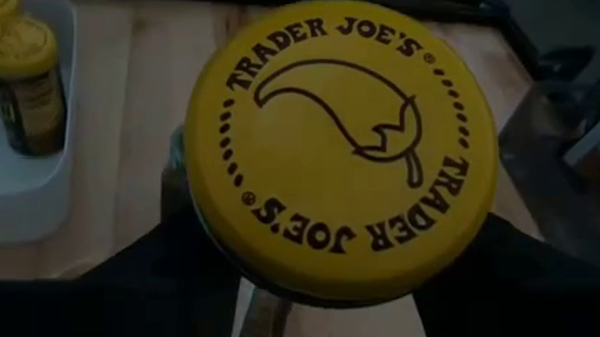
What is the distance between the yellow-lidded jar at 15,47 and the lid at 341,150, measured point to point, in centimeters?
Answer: 30.3 centimeters
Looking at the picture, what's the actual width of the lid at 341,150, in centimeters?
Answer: 4.7 centimeters, roughly.
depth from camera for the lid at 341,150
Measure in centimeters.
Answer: Around 6.7 centimeters.
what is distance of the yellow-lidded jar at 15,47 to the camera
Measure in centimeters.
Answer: The camera is 30.0 centimeters from the yellow-lidded jar at 15,47.
